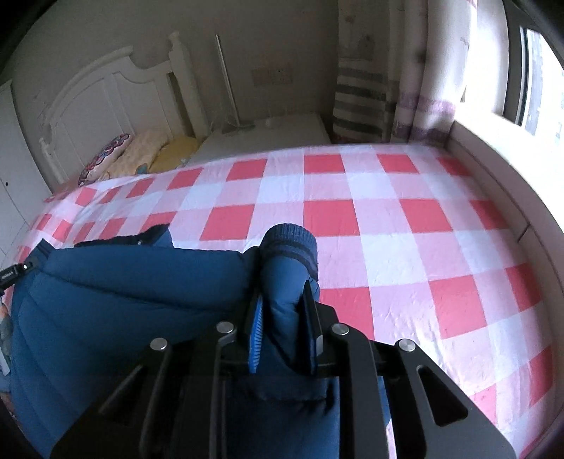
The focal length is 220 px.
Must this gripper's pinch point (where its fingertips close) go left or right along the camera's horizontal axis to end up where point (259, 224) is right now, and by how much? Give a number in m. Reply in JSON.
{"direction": "left", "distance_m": 0.027}

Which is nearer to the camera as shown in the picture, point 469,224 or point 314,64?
point 469,224

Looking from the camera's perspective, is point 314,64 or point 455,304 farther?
point 314,64

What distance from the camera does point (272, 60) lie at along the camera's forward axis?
0.749m

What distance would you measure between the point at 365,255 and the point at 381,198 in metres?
0.091

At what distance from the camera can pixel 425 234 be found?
199mm

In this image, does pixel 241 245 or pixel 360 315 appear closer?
pixel 360 315

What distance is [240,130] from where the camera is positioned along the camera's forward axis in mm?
879

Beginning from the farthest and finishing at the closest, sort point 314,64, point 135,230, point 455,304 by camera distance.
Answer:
point 314,64
point 135,230
point 455,304

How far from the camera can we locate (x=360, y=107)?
23.47 inches

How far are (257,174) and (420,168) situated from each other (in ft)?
0.835

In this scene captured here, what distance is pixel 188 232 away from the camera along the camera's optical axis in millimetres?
254

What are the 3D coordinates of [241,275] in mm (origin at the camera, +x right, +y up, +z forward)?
(-28, -28, 142)

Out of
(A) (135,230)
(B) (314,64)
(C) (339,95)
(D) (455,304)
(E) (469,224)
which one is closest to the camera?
(D) (455,304)

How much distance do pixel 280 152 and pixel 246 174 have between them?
78 millimetres

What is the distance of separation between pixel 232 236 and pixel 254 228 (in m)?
0.026

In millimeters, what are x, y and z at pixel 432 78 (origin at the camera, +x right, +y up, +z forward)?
(243, 252, 222)

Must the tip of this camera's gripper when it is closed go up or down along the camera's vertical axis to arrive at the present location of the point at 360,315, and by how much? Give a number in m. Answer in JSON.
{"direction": "down", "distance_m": 0.030}

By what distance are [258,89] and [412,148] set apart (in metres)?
0.820

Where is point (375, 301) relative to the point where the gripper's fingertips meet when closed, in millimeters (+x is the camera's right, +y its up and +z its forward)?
(76, -20, 34)

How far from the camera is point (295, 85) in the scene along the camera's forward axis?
0.841 meters

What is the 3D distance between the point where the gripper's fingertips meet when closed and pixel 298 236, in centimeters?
3.6

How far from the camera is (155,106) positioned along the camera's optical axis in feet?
2.768

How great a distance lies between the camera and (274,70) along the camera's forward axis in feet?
2.573

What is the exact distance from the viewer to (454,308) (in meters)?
0.139

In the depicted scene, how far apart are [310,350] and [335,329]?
0.013 metres

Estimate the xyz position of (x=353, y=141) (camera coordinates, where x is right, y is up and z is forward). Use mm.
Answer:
(245, 319, 687)
